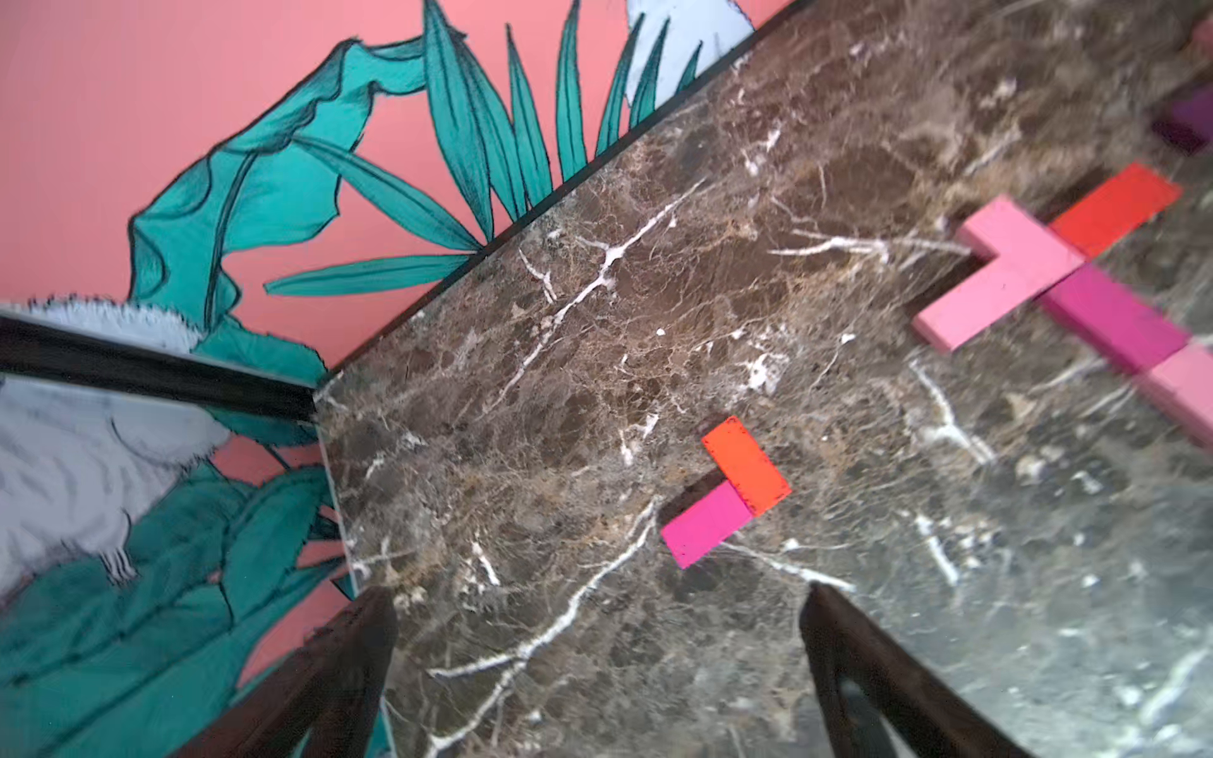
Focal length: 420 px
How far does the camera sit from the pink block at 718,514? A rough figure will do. Estimated at 295 mm.
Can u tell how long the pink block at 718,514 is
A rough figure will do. It measures roughly 60 mm.
